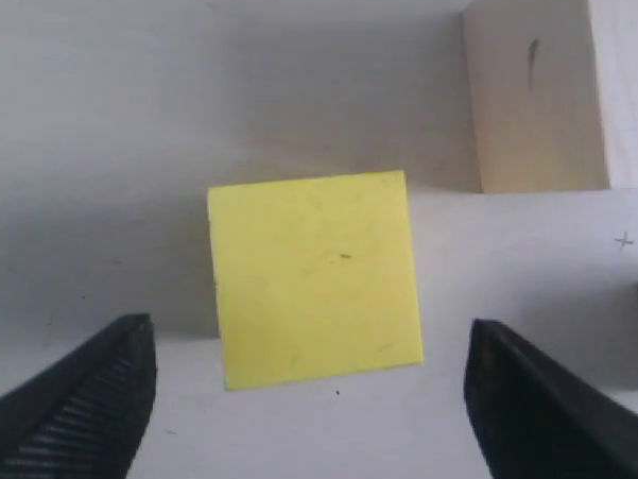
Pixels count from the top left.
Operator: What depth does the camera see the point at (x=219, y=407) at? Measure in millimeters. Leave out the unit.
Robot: 211
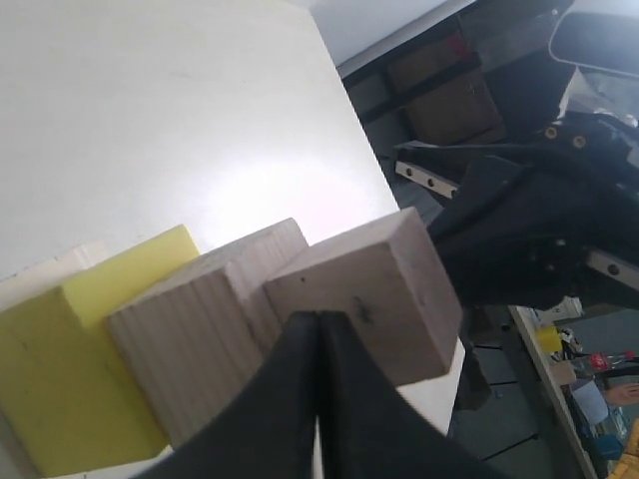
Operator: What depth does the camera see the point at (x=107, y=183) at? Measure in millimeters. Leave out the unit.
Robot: 354
